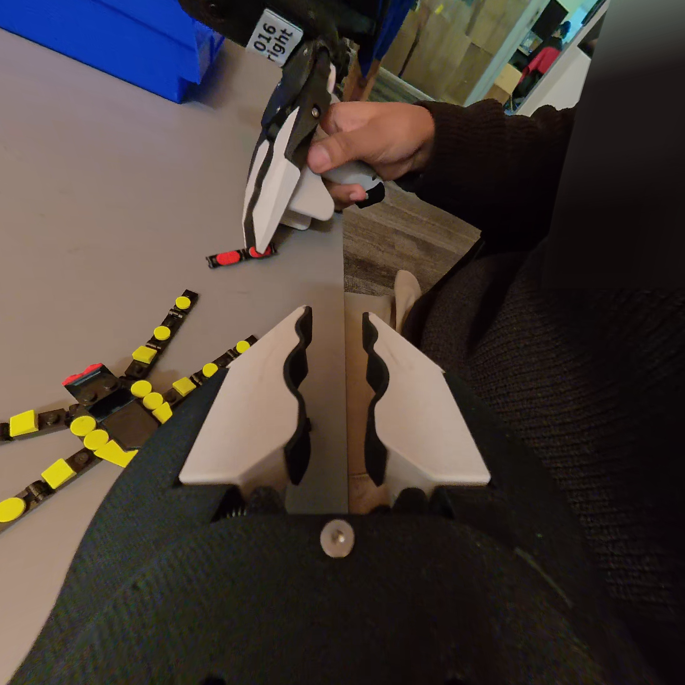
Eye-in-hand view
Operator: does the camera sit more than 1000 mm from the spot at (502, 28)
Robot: Yes.
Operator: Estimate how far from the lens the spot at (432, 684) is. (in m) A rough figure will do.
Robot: About 0.04 m from the camera.
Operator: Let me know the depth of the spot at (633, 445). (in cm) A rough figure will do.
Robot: About 14 cm.
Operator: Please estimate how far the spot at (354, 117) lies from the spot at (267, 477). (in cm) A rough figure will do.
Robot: They're about 29 cm apart.
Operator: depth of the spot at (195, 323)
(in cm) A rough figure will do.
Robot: I'd say 18 cm.
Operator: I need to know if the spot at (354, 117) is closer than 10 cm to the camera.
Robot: No.
